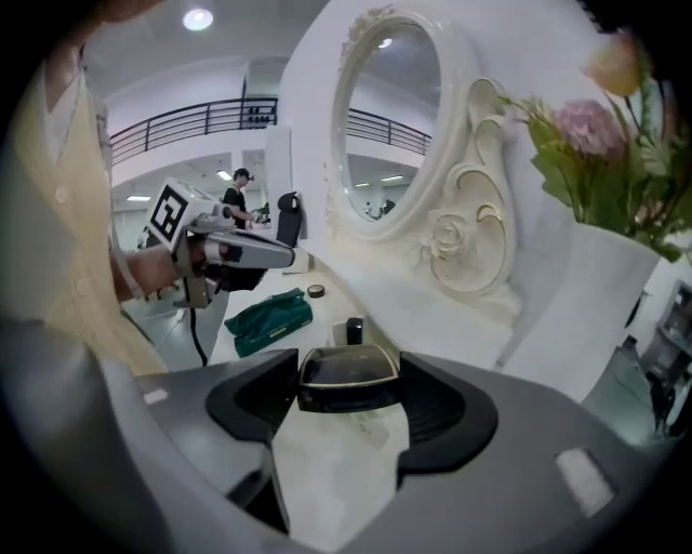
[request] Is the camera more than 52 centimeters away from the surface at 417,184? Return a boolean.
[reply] False
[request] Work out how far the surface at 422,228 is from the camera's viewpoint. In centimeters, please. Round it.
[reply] Roughly 27 centimeters.
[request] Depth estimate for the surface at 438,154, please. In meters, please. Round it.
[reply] Roughly 0.19 meters.
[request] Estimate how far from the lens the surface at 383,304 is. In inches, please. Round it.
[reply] Roughly 10 inches.
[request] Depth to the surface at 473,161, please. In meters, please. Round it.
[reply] Roughly 0.16 meters.
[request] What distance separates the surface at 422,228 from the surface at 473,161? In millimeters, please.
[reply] Roughly 136 millimeters.
